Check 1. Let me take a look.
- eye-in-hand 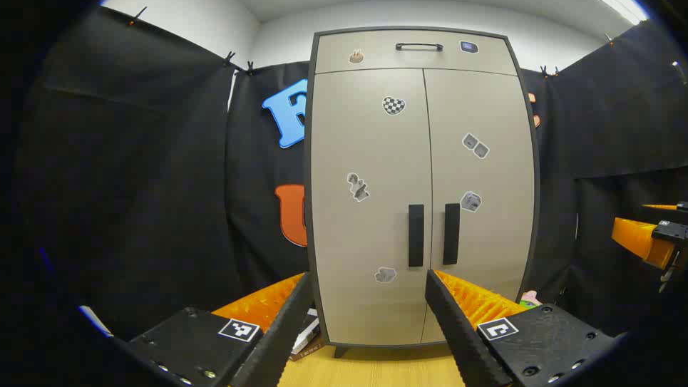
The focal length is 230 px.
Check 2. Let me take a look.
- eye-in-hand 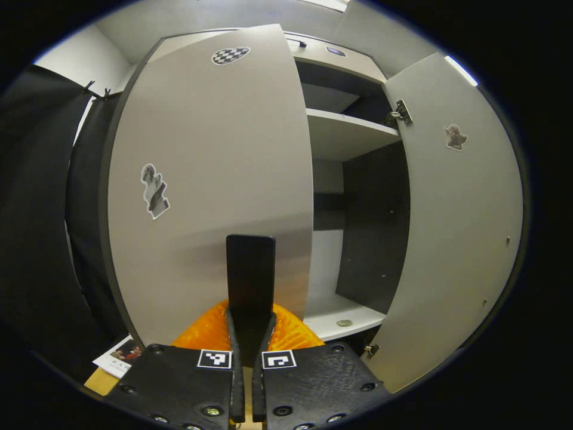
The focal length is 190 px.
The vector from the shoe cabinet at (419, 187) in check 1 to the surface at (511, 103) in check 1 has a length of 324mm.
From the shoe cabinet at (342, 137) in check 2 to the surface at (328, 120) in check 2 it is 86mm.
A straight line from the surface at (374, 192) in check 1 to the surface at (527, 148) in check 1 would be 366mm long.
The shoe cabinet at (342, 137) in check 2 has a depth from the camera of 359mm.
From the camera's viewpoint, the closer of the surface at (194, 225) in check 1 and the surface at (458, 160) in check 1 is the surface at (458, 160) in check 1.
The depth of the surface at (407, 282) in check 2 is 284mm.
